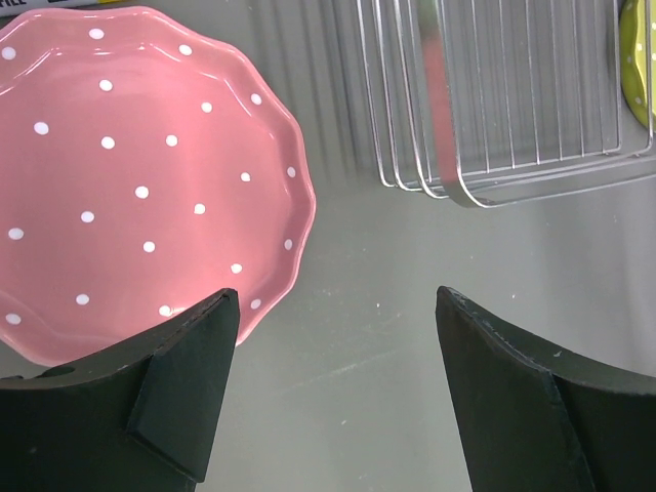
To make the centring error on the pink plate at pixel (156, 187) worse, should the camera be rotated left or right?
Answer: right
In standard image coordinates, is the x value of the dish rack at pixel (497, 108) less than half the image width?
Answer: no
